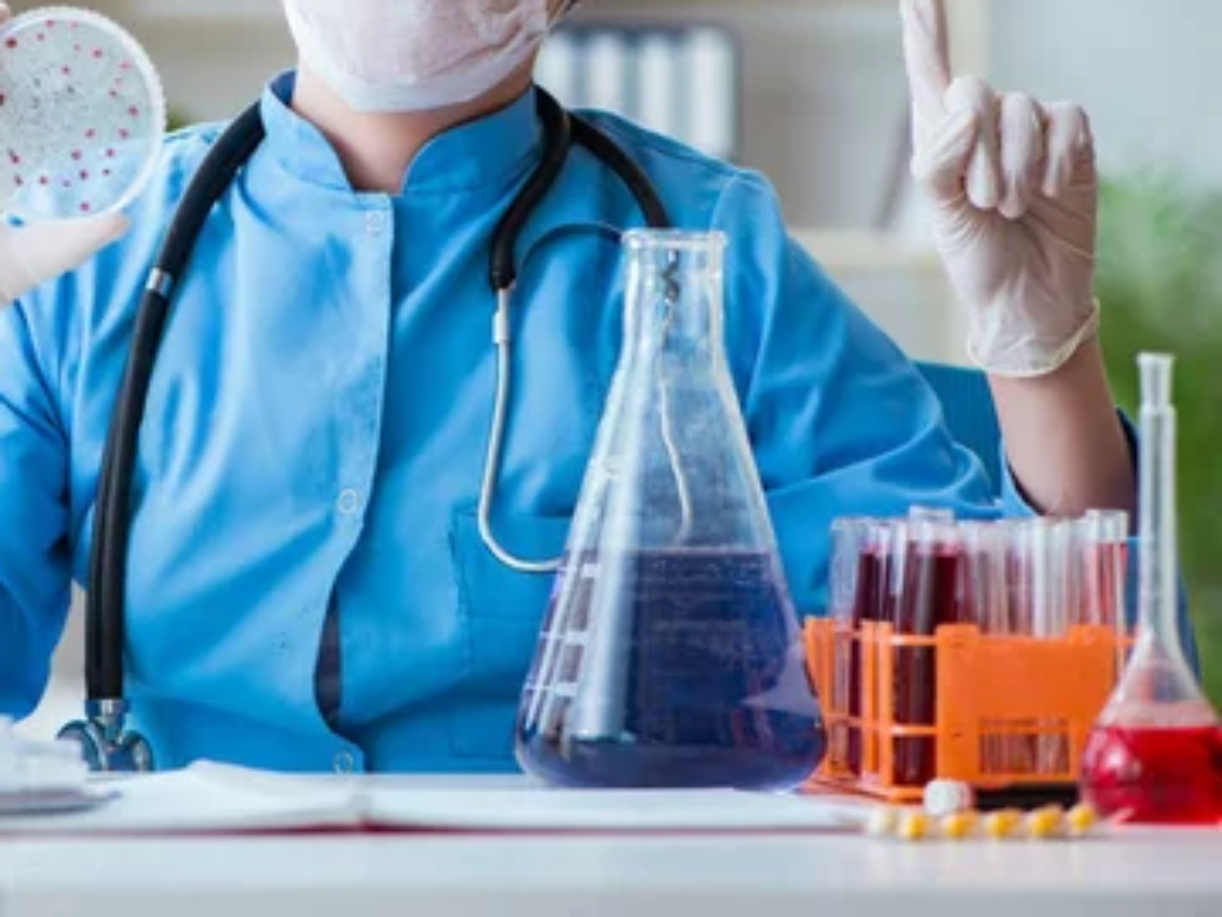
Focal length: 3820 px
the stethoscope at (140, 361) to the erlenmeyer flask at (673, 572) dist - 0.4 m.
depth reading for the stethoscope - 1.8 m.
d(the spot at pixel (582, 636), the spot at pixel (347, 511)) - 0.3 m.
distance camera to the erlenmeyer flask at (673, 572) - 1.5 m.
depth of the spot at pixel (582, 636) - 1.5 m.
